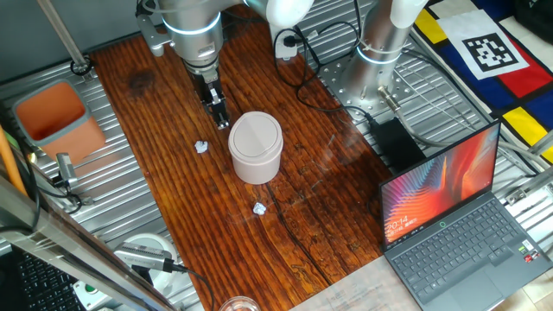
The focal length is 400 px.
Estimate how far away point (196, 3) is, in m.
0.629
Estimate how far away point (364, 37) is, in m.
1.047
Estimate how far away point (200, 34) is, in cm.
69.4
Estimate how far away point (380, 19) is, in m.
0.966
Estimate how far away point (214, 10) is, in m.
0.672
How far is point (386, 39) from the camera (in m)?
1.003
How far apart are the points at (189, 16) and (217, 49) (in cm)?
10.8
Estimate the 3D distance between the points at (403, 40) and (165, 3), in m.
0.640
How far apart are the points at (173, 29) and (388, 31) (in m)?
0.549
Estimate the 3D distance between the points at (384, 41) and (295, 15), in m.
0.444
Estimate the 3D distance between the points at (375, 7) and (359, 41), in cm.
12.1
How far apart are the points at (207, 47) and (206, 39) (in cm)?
1.9
